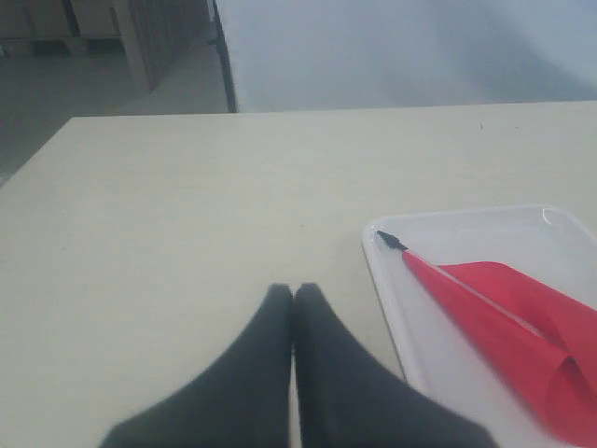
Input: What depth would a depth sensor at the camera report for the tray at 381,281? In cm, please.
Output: 36.8 centimeters
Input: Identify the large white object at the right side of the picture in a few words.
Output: A shallow plastic tray
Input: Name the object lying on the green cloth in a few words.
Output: The cloth is red, not green; a thin stick with a dark tip lies on it.
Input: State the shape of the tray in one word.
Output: Rectangular
